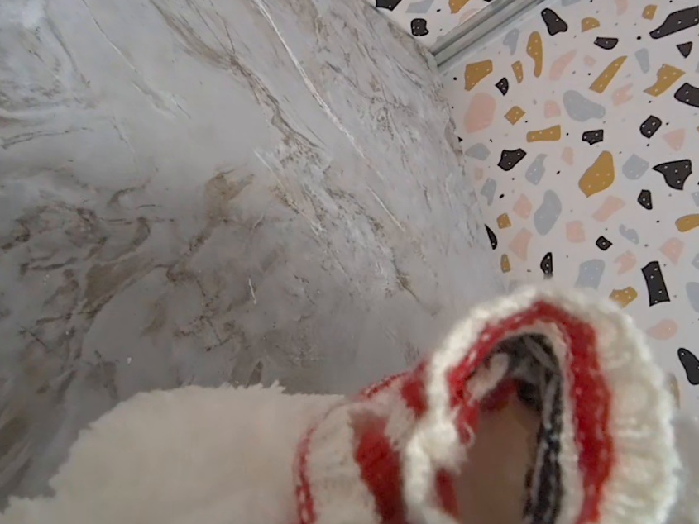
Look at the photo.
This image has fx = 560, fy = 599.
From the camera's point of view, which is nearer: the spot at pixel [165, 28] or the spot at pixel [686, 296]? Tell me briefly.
Pretty sure it's the spot at pixel [165, 28].
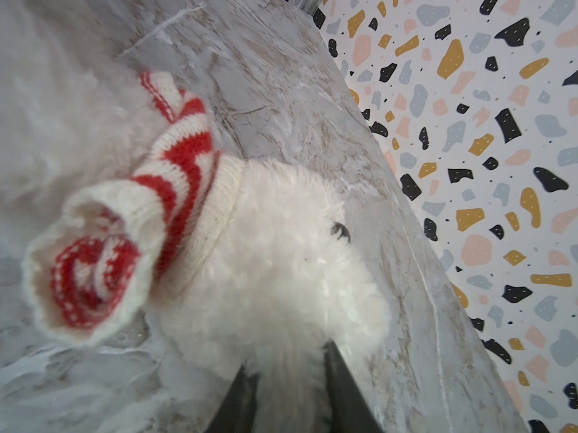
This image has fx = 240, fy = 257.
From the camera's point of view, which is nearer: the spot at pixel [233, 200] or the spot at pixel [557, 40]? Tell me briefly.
Pretty sure it's the spot at pixel [233, 200].
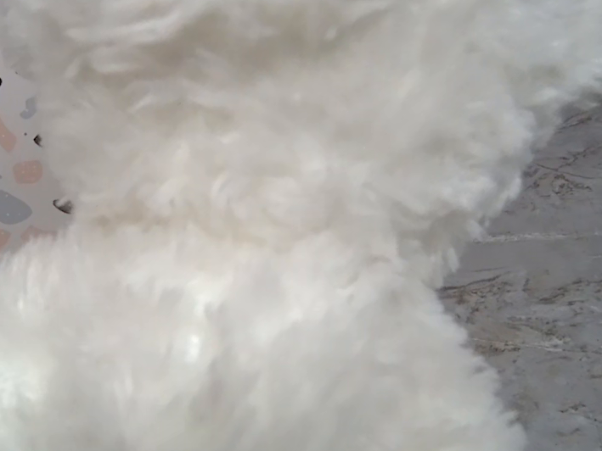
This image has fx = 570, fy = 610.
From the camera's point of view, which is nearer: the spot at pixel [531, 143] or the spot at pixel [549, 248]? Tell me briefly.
Pretty sure it's the spot at pixel [531, 143].
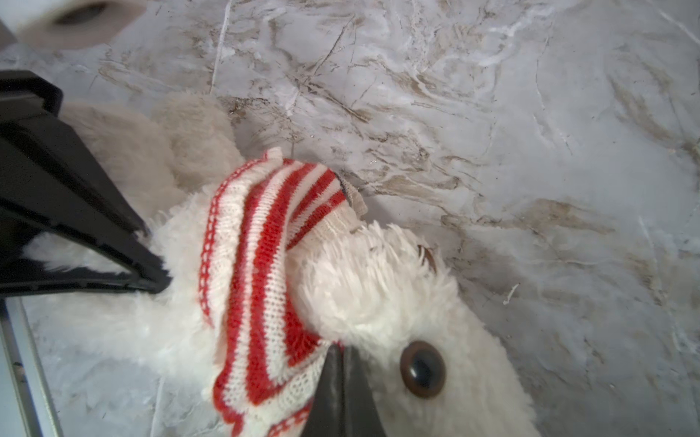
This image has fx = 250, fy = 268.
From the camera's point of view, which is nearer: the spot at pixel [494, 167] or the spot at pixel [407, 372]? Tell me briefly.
Pretty sure it's the spot at pixel [407, 372].
